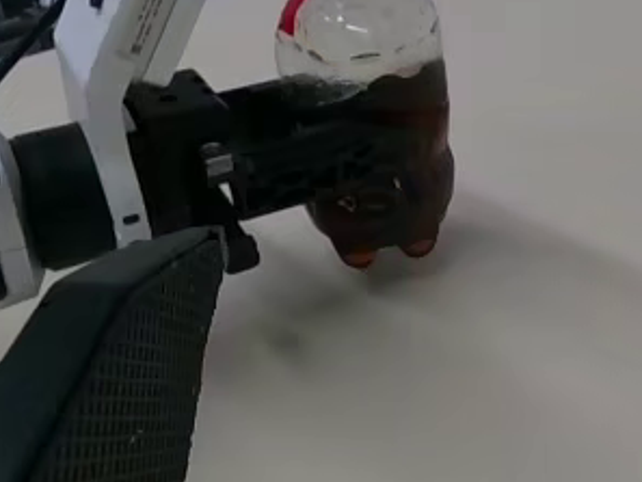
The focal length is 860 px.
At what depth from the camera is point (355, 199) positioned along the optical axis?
33.4cm

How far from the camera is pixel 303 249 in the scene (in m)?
0.398

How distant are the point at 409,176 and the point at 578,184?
12.0cm

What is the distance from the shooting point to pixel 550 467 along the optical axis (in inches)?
10.82

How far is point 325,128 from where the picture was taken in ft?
1.039

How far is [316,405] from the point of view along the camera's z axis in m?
0.315

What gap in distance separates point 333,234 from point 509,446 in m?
0.112

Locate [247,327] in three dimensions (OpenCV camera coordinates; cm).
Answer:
(-2.9, 3.4, 35.7)

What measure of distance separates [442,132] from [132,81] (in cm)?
12.8

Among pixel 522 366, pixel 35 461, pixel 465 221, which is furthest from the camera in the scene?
pixel 465 221

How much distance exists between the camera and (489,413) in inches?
11.77

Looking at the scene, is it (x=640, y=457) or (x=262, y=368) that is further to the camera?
(x=262, y=368)

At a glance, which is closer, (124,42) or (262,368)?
(124,42)

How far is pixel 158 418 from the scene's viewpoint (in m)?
0.085

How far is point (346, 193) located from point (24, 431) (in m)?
0.268

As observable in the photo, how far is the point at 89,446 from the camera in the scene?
0.071 meters

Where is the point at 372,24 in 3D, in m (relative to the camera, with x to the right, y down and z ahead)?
(0.019, -0.079, 0.308)

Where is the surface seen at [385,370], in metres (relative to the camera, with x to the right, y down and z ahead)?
(0.025, 0.048, 0.324)

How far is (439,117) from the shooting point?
1.090ft

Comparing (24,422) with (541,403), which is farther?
(541,403)

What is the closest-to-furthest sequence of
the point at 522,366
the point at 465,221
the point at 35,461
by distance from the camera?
the point at 35,461 → the point at 522,366 → the point at 465,221

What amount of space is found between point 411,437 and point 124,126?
0.139 metres

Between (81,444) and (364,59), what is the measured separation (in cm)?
25.5
